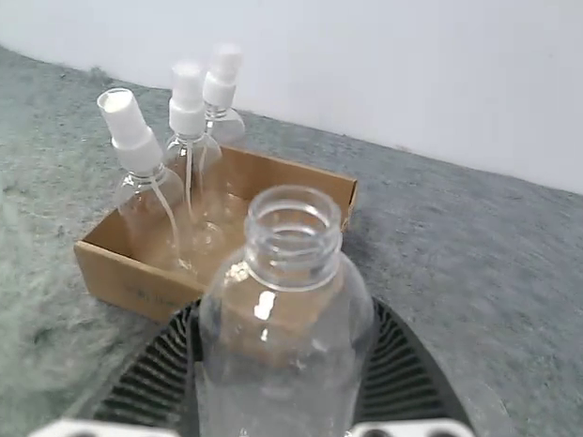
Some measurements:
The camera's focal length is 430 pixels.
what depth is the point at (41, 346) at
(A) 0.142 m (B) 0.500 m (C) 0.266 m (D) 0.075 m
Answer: C
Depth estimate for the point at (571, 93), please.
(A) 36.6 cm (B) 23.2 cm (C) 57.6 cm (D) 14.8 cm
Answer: A
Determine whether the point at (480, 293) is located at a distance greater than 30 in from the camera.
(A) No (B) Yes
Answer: A
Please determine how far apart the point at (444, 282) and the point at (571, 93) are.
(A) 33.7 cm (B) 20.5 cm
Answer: B
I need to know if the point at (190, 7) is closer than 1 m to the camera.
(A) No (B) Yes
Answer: B
